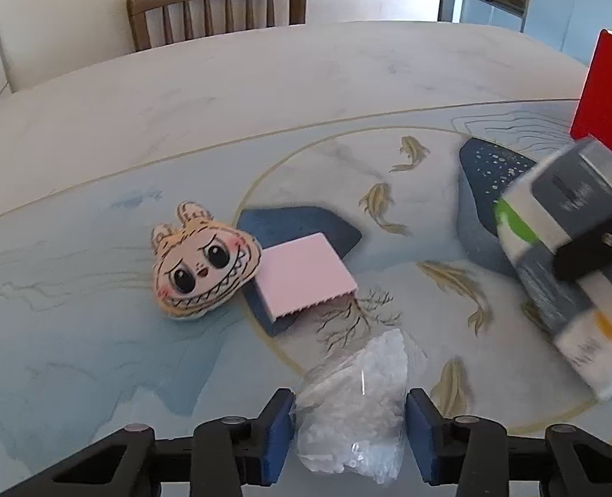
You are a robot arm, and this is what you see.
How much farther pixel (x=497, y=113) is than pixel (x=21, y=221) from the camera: 9.6 centimeters.
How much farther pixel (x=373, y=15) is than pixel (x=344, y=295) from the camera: 100.0 centimeters.
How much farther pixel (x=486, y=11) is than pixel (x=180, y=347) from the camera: 232.2 centimeters.
